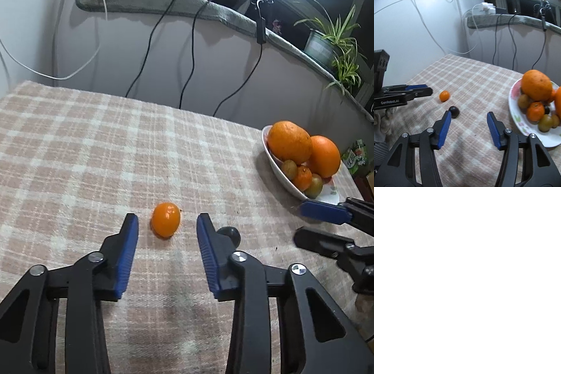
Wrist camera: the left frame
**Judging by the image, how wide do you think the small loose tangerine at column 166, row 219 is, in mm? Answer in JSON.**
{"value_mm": 24}

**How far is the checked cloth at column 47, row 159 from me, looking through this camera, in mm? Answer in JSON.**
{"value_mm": 175}

